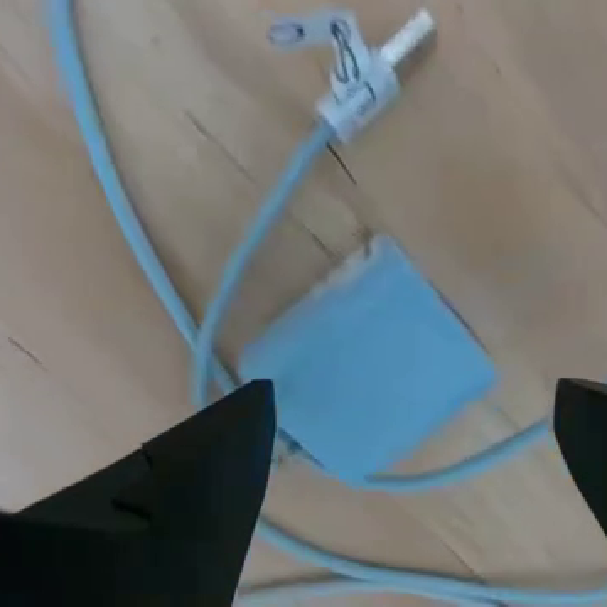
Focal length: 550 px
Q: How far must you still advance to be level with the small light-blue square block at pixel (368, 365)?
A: 26 millimetres
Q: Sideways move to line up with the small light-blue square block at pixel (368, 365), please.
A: 9 millimetres left
